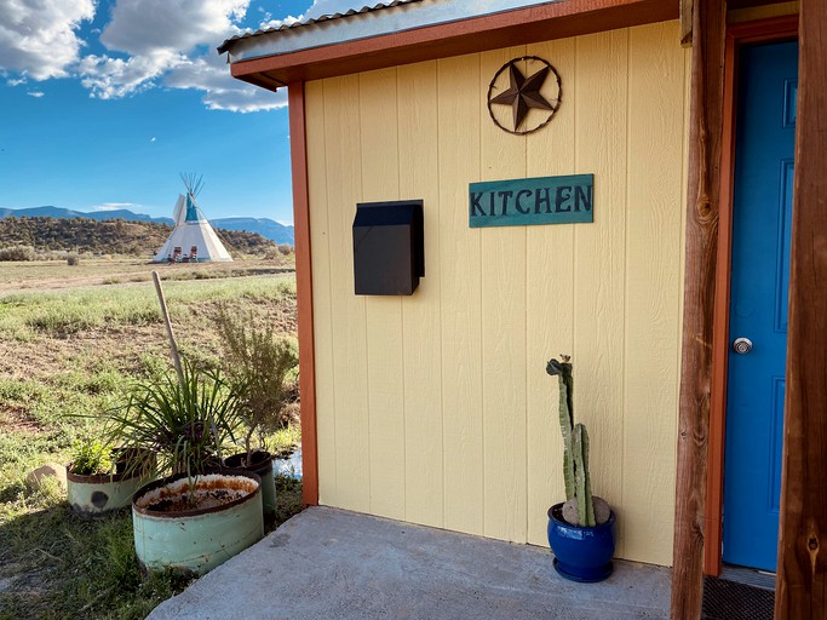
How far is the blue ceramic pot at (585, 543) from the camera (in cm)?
238.3
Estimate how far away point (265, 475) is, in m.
3.309
